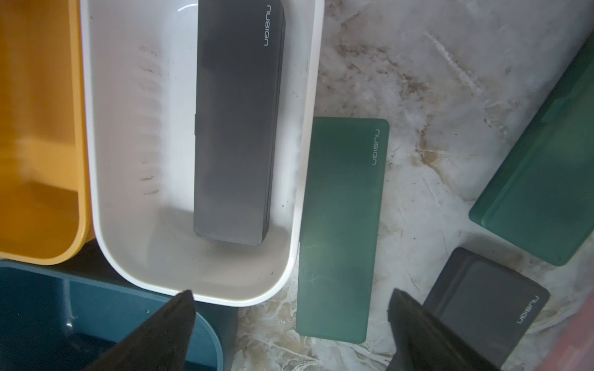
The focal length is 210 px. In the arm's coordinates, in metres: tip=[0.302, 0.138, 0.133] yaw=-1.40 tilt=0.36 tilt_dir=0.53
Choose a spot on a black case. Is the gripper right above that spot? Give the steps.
Black case: at (240, 26)
Spot straight below the gripper: (308, 230)
Offset right in the picture: about -0.056 m
Offset up in the picture: about 0.158 m
Picture right, in the arm's axes = (cos(yaw), sin(yaw)) = (cos(-1.40), sin(-1.40)) = (0.170, -0.985)
Picture up, in the arm's axes = (-sin(yaw), cos(yaw)) = (0.985, 0.170)
Move = offset right * picture right + offset up * picture up = -0.056 * (0.170, -0.985) + 0.158 * (0.985, 0.170) = (0.146, 0.082) m
Target = tip + move = (0.302, 0.138) + (0.146, 0.082) = (0.448, 0.220) m
Length of the move = sqrt(0.146^2 + 0.082^2) = 0.167 m
Lined up (within 0.02 m)? 0.167 >= 0.02, so no
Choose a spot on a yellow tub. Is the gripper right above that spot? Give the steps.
Yellow tub: at (46, 228)
Spot straight below the gripper: (308, 230)
Offset right in the picture: about -0.253 m
Offset up in the picture: about -0.004 m
Picture right, in the arm's axes = (cos(yaw), sin(yaw)) = (cos(-1.40), sin(-1.40)) = (0.170, -0.985)
Picture up, in the arm's axes = (-sin(yaw), cos(yaw)) = (0.985, 0.170)
Move = offset right * picture right + offset up * picture up = -0.253 * (0.170, -0.985) + (-0.004) * (0.985, 0.170) = (-0.047, 0.249) m
Target = tip + move = (0.302, 0.138) + (-0.047, 0.249) = (0.255, 0.387) m
Length of the move = sqrt((-0.047)^2 + 0.249^2) = 0.253 m
Lined up (within 0.02 m)? 0.253 >= 0.02, so no
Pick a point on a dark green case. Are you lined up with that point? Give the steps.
Dark green case: at (349, 142)
Spot straight below the gripper: (308, 230)
Offset right in the picture: about 0.033 m
Offset up in the picture: about 0.072 m
Picture right, in the arm's axes = (cos(yaw), sin(yaw)) = (cos(-1.40), sin(-1.40)) = (0.170, -0.985)
Picture up, in the arm's axes = (-sin(yaw), cos(yaw)) = (0.985, 0.170)
Move = offset right * picture right + offset up * picture up = 0.033 * (0.170, -0.985) + 0.072 * (0.985, 0.170) = (0.077, -0.020) m
Target = tip + move = (0.302, 0.138) + (0.077, -0.020) = (0.379, 0.118) m
Length of the move = sqrt(0.077^2 + (-0.020)^2) = 0.080 m
Lined up (within 0.02 m)? 0.080 >= 0.02, so no
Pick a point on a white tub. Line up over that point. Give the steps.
White tub: at (139, 35)
Spot straight below the gripper: (308, 230)
Offset right in the picture: about -0.146 m
Offset up in the picture: about 0.156 m
Picture right, in the arm's axes = (cos(yaw), sin(yaw)) = (cos(-1.40), sin(-1.40)) = (0.170, -0.985)
Picture up, in the arm's axes = (-sin(yaw), cos(yaw)) = (0.985, 0.170)
Move = offset right * picture right + offset up * picture up = -0.146 * (0.170, -0.985) + 0.156 * (0.985, 0.170) = (0.129, 0.170) m
Target = tip + move = (0.302, 0.138) + (0.129, 0.170) = (0.431, 0.308) m
Length of the move = sqrt(0.129^2 + 0.170^2) = 0.213 m
Lined up already (within 0.02 m)? 0.213 >= 0.02, so no
